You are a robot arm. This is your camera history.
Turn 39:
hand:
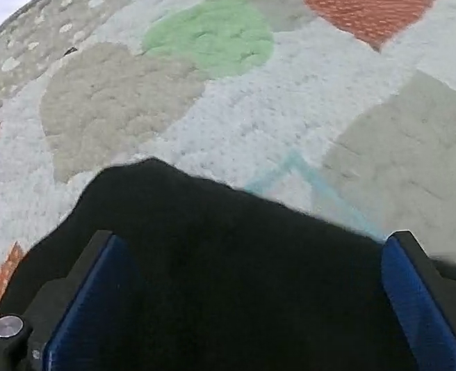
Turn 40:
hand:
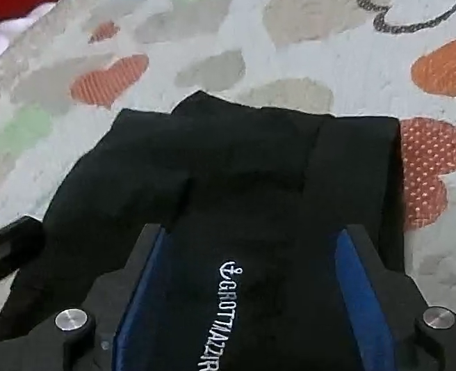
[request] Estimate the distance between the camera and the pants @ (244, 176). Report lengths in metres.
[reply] Roughly 0.213 m.
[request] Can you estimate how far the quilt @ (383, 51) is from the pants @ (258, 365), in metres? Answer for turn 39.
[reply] Roughly 0.191 m.
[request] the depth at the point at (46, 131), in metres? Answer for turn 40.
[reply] Roughly 0.399 m.
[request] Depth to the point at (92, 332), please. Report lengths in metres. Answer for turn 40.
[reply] Roughly 0.080 m.
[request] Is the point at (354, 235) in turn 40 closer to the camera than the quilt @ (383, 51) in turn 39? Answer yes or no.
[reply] Yes.
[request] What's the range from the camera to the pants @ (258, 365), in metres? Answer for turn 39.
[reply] Roughly 0.128 m.
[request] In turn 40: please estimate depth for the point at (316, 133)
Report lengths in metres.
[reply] Roughly 0.219 m.
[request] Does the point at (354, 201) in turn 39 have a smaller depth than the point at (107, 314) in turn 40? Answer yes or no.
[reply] No.
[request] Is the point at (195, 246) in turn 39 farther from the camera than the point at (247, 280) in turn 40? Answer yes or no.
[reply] No.
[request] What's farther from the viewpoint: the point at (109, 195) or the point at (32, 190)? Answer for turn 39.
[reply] The point at (32, 190).
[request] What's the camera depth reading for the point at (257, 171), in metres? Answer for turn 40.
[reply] Roughly 0.211 m.
